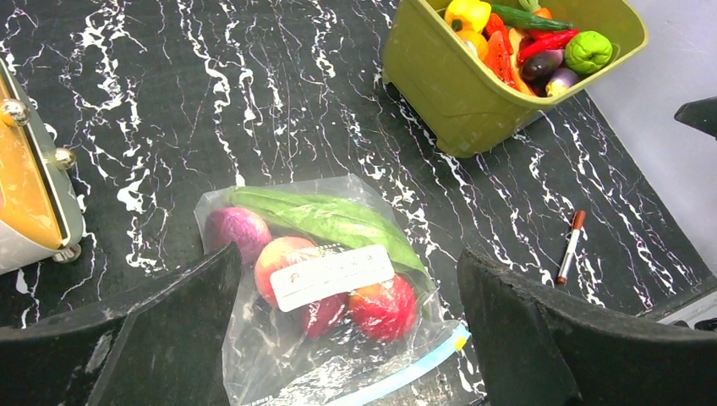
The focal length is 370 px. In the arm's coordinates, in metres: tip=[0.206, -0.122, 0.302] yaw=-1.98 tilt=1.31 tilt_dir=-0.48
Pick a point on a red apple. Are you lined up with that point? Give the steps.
Red apple: at (381, 304)
Spot straight below the gripper: (284, 322)
Gap right in the image ~ 0.094 m
Gap up in the image ~ 0.020 m
Image right, in the arm's axes = (cos(yaw), sin(yaw)) = (cos(-1.98), sin(-1.98)) = (-0.398, -0.917)
Image up, in the arm's axes = (-sin(yaw), cos(yaw)) = (0.917, -0.398)
Move = gap right * image right + gap up * image up = 0.094 * (-0.398, -0.917) + 0.020 * (0.917, -0.398) = (-0.019, -0.094) m
Goal = tip + move = (0.206, -0.122) + (-0.019, -0.094) = (0.187, -0.216) m
Length of the move = sqrt((-0.019)**2 + (-0.094)**2) = 0.096 m
Lined up (within 0.02 m)? 0.096 >= 0.02, so no
